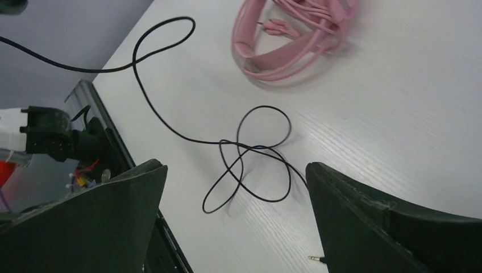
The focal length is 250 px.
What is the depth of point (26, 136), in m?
0.419
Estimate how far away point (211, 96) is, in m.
0.444
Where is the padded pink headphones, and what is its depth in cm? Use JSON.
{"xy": [325, 14], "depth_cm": 30.1}
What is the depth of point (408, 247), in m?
0.061
